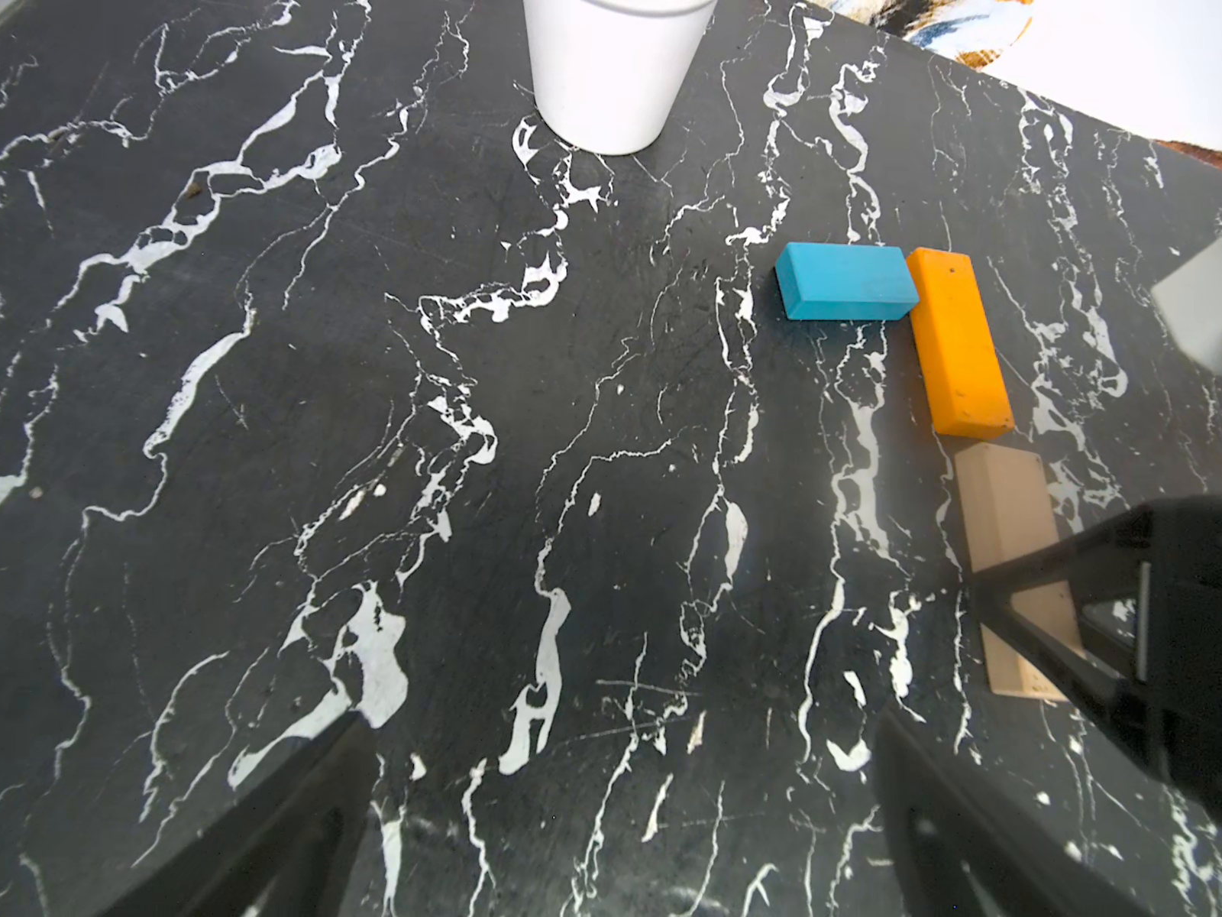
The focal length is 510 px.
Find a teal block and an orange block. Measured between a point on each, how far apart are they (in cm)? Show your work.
Teal block: pixel (845, 283), depth ≈ 23.0 cm
Orange block: pixel (947, 357), depth ≈ 22.7 cm
Gap in the image plane ≈ 5.4 cm
Depth gap = 23.0 − 22.7 = 0.3 cm
Total distance = √(gap in the image plane² + depth gap²) = √(5.4² + 0.3²) = 5.4 cm
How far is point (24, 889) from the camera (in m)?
0.13
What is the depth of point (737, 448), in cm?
20.6
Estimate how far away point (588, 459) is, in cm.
19.3
